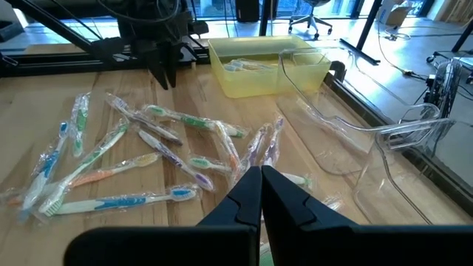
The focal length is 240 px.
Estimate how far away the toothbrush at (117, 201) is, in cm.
28.9
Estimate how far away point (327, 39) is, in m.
3.261
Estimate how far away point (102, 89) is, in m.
0.505
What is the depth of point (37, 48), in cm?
59.3
